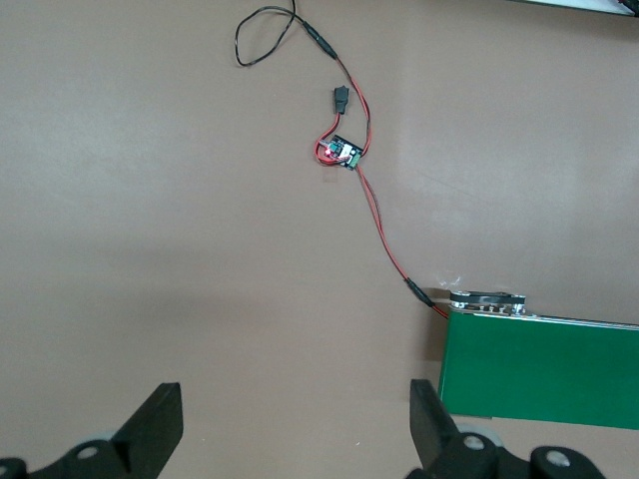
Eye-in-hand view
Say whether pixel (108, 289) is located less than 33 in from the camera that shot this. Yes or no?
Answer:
Yes.
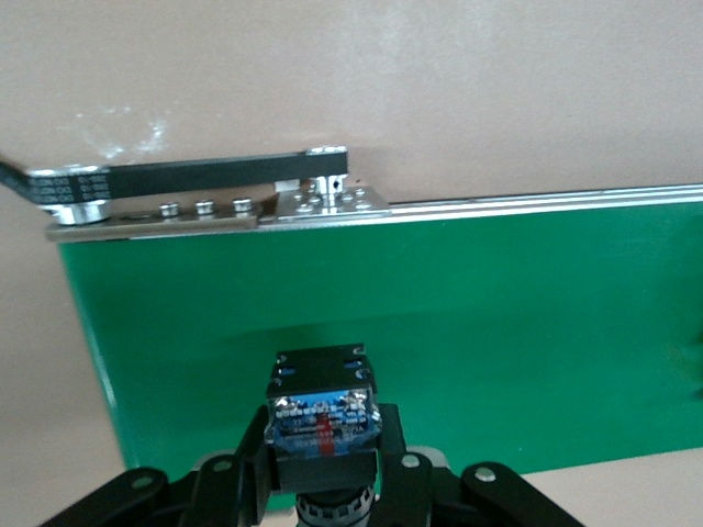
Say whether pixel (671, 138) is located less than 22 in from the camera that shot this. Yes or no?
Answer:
Yes.
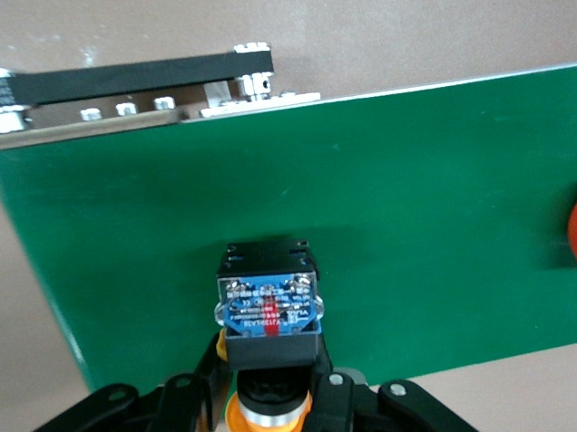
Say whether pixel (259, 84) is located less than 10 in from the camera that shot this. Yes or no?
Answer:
Yes.
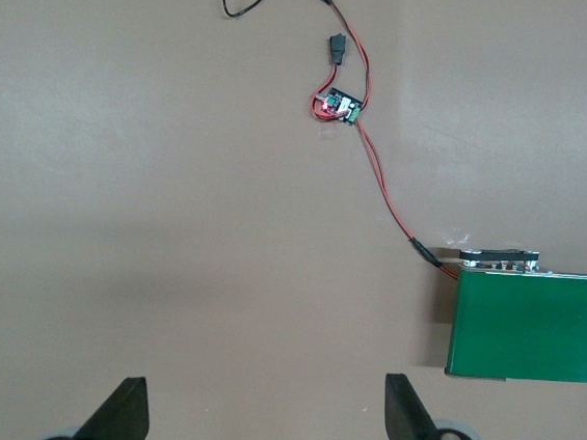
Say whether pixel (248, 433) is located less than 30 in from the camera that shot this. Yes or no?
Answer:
Yes.
